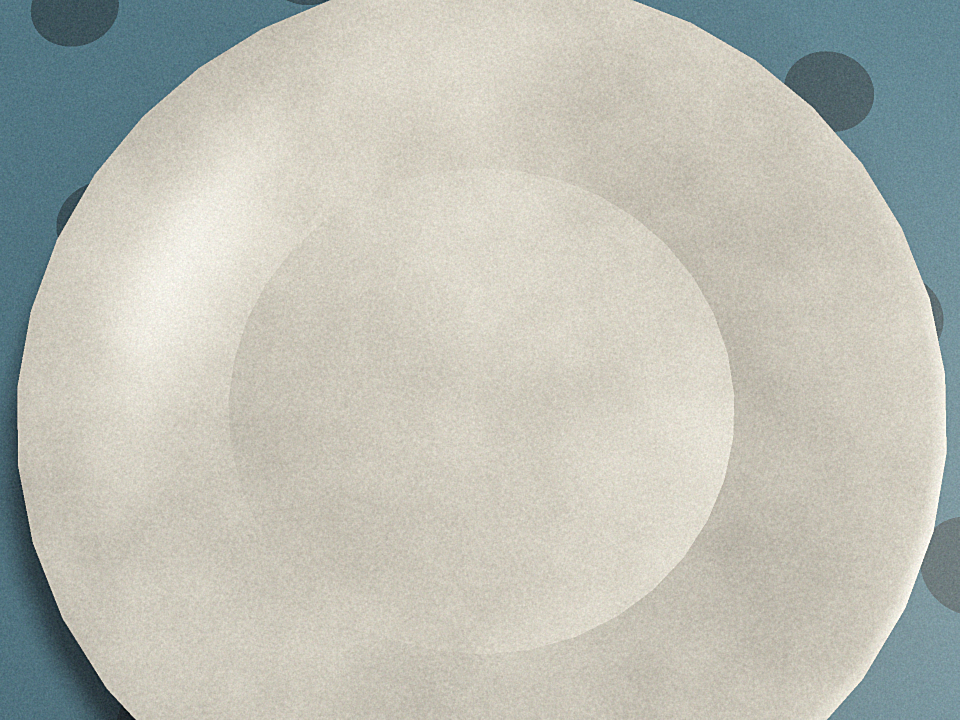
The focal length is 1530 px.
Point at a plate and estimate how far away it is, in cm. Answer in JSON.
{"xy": [481, 381], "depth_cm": 31.3}
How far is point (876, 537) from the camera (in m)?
0.291
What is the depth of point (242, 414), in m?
0.311
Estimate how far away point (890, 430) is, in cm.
29.8
